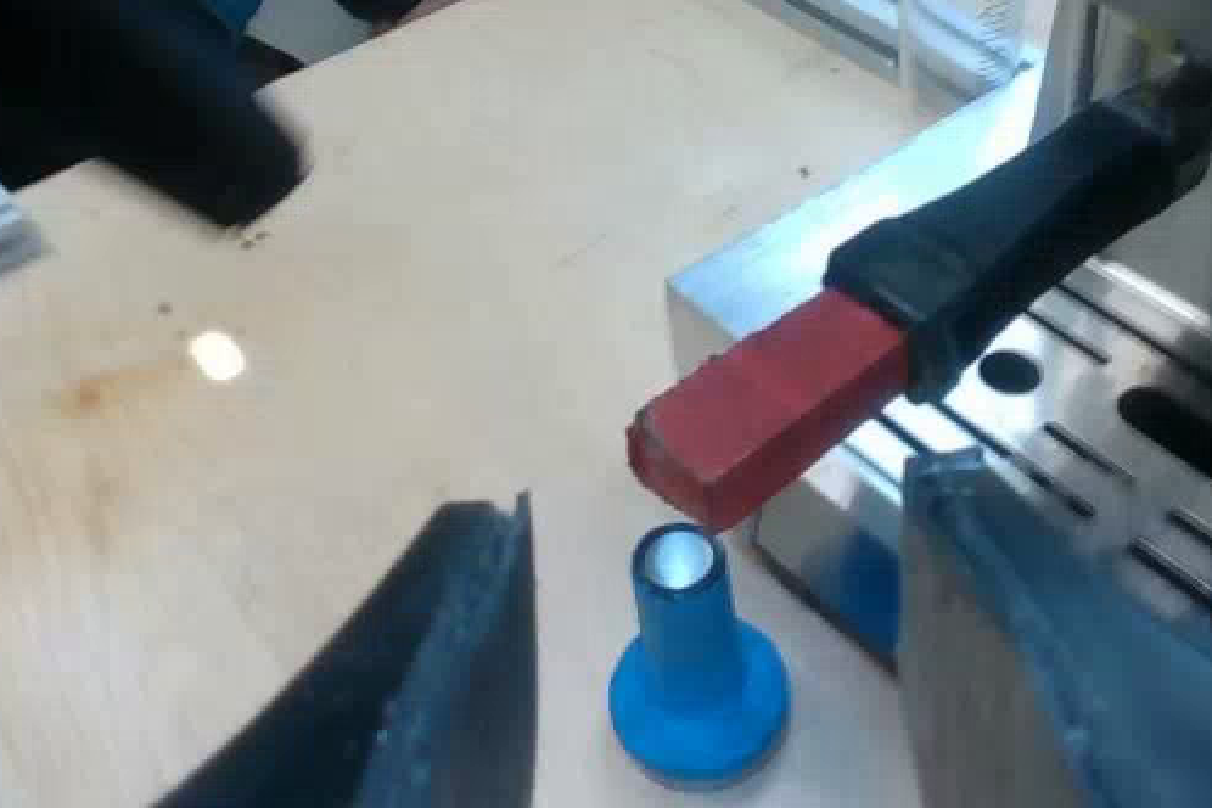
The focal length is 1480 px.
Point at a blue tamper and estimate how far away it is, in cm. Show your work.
Location: (699, 685)
Opposite edges: (624, 655), (777, 655)
Size in pixels = 777 - 624 = 153 px
Actual size ~ 4.3 cm
Distance = focal length * actual size / size in pixels = 1480 * 4.3 / 153 = 41.6 cm
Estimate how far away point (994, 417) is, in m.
0.422
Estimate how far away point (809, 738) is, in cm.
41.4
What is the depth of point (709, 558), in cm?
37.9
